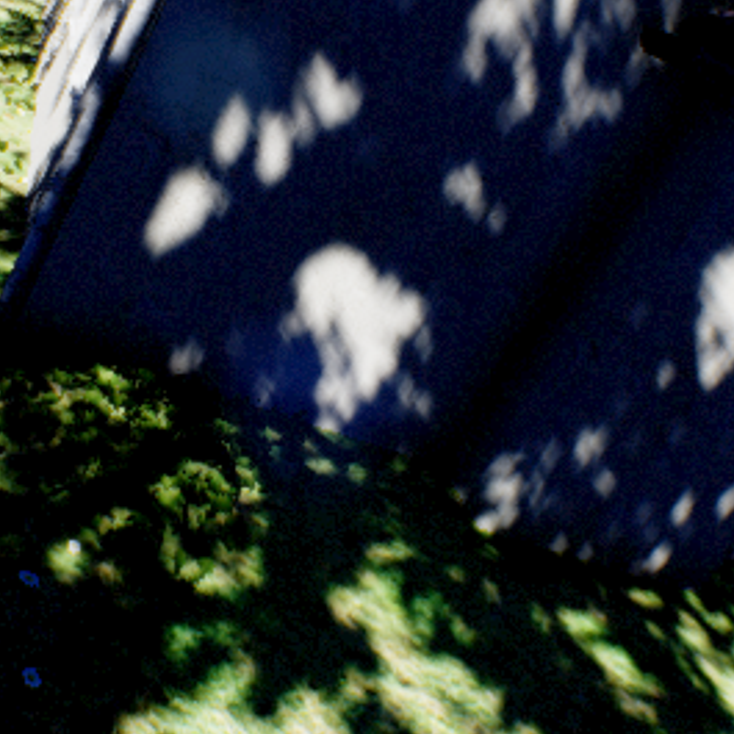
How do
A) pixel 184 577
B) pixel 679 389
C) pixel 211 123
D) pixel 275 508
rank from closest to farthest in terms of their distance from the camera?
1. pixel 184 577
2. pixel 211 123
3. pixel 275 508
4. pixel 679 389

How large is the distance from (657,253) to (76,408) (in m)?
3.41

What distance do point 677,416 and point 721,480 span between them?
744 millimetres

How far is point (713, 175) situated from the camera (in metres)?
5.18

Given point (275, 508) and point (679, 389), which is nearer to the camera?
point (275, 508)

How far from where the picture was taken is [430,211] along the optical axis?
17.5 ft

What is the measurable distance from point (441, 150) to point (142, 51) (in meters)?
1.82

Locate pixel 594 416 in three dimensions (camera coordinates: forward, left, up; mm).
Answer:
(5790, -1351, -247)

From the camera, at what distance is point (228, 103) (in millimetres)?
4565

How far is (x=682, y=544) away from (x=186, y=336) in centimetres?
376

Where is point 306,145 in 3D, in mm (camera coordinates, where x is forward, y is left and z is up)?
(4839, 351, 1261)

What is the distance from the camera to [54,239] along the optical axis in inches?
186

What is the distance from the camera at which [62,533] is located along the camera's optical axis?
3.85 metres

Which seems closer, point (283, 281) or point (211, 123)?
point (211, 123)

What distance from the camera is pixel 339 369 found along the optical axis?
5767mm

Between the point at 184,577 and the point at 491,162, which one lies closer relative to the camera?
the point at 184,577

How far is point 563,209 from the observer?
5612 mm

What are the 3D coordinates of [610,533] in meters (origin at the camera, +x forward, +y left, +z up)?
(6.42, -1.57, -1.03)

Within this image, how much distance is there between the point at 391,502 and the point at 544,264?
1.77 meters

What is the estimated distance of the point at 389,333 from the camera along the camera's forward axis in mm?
5728

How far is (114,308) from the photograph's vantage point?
16.5ft

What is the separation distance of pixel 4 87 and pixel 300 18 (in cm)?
525

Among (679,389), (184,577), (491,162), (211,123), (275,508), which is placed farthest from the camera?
(679,389)
